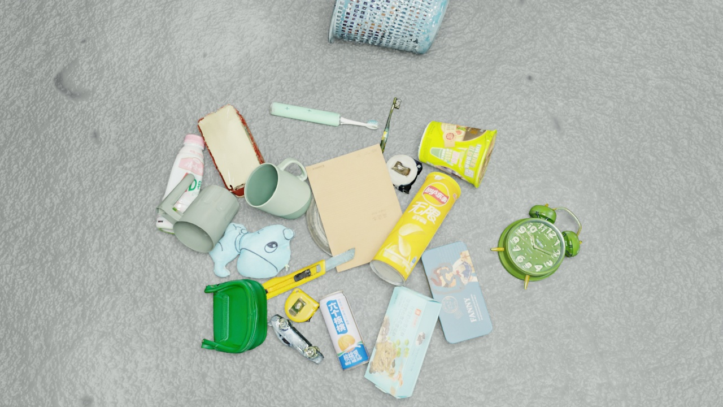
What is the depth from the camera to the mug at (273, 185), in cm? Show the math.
Edges: (243, 190), (311, 190)
Actual span across the view ≈ 12.5 cm
Span in the image = 311 − 243 = 68 px
Focal length ≈ 520 px
Depth = focal length × actual span / span in the image = 520 × 12.5 / 68 = 95.6 cm
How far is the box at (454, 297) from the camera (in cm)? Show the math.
Edges: (442, 245), (471, 338)
Actual span across the view ≈ 17.4 cm
Span in the image = √((471 − 442)² + (338 − 245)²) = 97 px
Depth = focal length × actual span / span in the image = 520 × 17.4 / 97 = 93.3 cm
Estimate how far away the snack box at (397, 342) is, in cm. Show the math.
Edges: (419, 293), (385, 393)
Actual span across the view ≈ 18.2 cm
Span in the image = √((419 − 385)² + (393 − 293)²) = 106 px
Depth = focal length × actual span / span in the image = 520 × 18.2 / 106 = 89.3 cm
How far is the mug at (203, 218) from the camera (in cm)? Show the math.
Edges: (223, 187), (181, 243)
Actual span across the view ≈ 12.9 cm
Span in the image = √((223 − 181)² + (243 − 187)²) = 70 px
Depth = focal length × actual span / span in the image = 520 × 12.9 / 70 = 95.8 cm
